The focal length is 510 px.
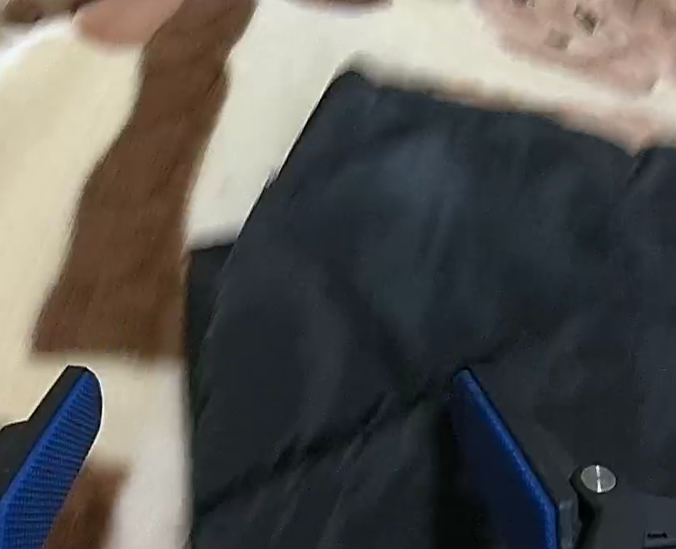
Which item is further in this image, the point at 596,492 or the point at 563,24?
the point at 563,24

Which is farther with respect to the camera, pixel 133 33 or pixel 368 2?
pixel 368 2

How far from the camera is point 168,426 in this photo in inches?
7.17

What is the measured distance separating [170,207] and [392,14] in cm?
27.0

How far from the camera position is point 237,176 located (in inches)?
10.49

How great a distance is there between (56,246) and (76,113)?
9.8cm

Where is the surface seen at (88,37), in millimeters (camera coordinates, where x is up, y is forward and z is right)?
(168, 306, -175)

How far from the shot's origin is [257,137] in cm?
28.4

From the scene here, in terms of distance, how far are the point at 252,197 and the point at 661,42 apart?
0.64 m

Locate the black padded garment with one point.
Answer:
(531, 292)

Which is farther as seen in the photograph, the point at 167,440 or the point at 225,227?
the point at 225,227

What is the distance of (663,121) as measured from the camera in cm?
40.1

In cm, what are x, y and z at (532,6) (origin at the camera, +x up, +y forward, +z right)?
(29.4, 49.3, 22.9)

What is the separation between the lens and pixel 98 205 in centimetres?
23.6

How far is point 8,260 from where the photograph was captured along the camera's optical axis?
0.20 m

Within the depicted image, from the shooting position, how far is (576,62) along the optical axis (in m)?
0.45

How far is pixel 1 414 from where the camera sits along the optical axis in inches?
6.47

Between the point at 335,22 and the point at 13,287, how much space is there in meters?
0.31
